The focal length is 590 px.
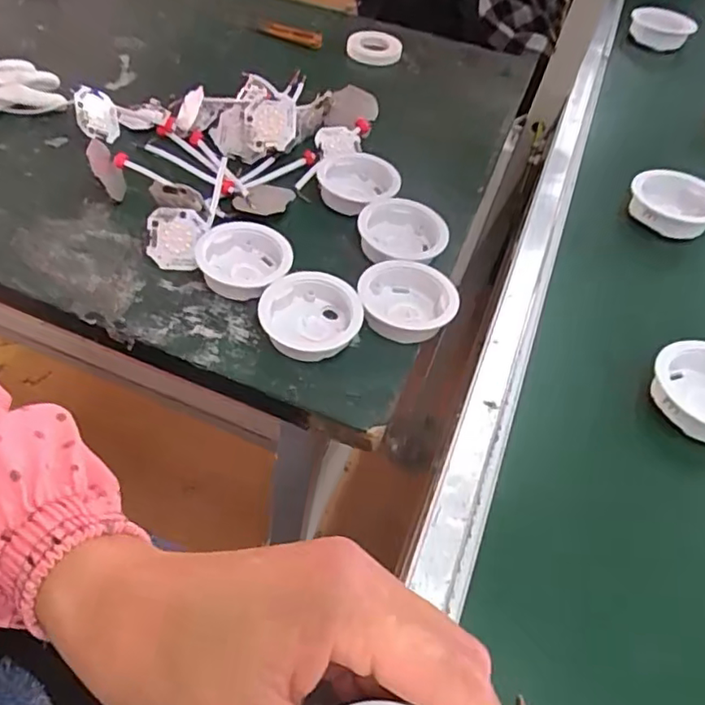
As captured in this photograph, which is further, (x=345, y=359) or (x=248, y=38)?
(x=248, y=38)

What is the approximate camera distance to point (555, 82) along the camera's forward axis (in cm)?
65.3

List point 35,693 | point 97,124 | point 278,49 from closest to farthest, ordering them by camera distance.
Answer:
point 35,693, point 97,124, point 278,49

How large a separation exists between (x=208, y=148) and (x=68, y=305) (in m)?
0.216

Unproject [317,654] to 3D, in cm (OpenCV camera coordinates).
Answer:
(-1.0, 8.2, 15.9)

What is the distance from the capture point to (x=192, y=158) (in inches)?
21.39

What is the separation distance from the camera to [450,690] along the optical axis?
0.537ft

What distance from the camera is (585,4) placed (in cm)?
58.6

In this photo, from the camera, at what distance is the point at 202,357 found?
410 mm

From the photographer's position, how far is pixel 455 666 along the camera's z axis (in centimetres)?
16.6

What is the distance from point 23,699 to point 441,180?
21.21 inches

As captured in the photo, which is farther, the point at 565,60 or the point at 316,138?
the point at 565,60

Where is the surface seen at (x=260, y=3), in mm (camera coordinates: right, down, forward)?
(-129, -476, 818)

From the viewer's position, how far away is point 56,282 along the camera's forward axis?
0.432 metres

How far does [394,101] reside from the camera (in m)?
0.728

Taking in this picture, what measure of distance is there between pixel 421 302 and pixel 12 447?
324mm

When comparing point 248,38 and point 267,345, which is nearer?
point 267,345

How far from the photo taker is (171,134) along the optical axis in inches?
22.00

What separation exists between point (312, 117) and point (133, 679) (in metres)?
0.527

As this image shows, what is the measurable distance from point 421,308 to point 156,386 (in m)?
0.311

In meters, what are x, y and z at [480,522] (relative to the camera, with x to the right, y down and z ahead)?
(0.070, 0.095, 0.338)

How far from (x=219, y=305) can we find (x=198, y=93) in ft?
0.808

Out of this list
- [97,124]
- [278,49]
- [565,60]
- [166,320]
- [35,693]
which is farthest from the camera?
[278,49]
